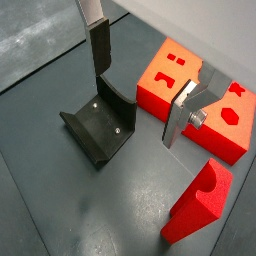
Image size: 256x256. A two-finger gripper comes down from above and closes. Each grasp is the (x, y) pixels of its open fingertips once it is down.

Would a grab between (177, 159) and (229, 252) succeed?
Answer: Yes

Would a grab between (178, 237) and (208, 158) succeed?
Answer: Yes

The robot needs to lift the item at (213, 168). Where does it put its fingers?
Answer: [[182, 183], [222, 217]]

